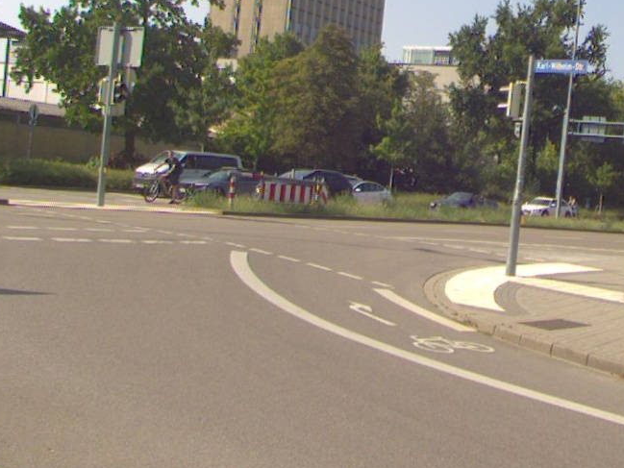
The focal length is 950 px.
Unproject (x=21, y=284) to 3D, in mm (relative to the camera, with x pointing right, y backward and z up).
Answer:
(-2988, -10351, -499)

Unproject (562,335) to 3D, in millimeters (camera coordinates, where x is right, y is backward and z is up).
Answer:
(2784, -10304, -1086)

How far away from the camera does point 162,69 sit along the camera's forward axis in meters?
47.7

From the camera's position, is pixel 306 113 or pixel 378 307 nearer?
pixel 378 307

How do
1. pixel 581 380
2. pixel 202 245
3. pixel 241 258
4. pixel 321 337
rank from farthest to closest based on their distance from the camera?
pixel 202 245, pixel 241 258, pixel 321 337, pixel 581 380

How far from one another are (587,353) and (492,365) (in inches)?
50.6

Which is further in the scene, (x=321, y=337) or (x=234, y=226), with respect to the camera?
(x=234, y=226)

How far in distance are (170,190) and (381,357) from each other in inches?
1000

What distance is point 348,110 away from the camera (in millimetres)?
64958

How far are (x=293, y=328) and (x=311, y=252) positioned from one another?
21.5 ft

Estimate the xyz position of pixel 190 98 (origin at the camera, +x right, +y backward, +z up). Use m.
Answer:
(-5.37, -43.60, 5.91)

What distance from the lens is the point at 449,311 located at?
11.9 metres

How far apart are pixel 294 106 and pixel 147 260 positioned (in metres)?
53.6

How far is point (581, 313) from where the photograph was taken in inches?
476

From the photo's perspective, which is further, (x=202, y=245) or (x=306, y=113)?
(x=306, y=113)

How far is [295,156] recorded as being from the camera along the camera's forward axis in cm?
7606

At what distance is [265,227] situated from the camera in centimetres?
2227

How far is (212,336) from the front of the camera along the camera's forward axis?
28.4 ft

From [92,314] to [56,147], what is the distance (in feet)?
178

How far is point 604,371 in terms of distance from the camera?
362 inches

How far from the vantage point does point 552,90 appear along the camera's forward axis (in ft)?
254

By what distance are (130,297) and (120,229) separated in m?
7.80

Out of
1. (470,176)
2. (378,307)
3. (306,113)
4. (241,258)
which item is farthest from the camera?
(470,176)
